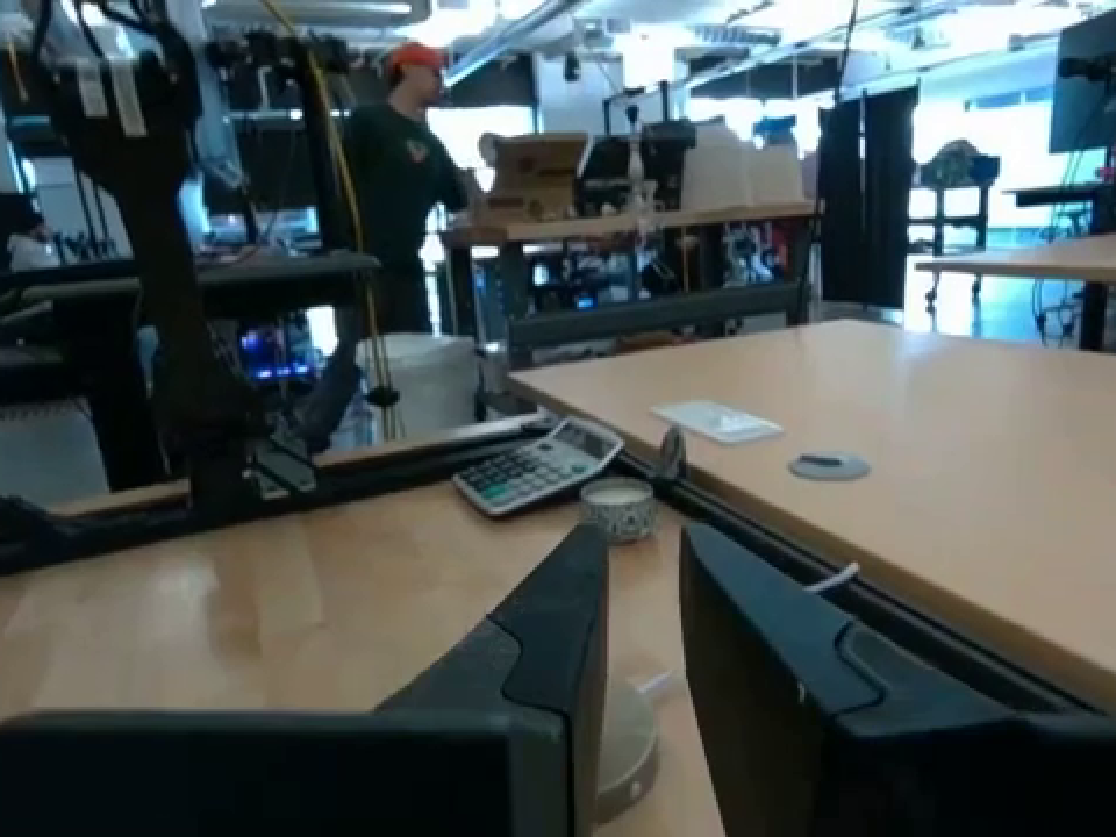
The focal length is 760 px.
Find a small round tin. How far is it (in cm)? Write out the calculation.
Pixel: (617, 508)
Opposite edges: (580, 510), (656, 510)
Apparent size = 656 - 580 = 76 px
Physical size ≈ 6.1 cm
Distance from the camera = focal length * physical size / apparent size = 760 * 6.1 / 76 = 61.0 cm
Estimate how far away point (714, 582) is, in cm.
8.5
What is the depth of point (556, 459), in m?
0.73
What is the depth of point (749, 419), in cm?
89.4
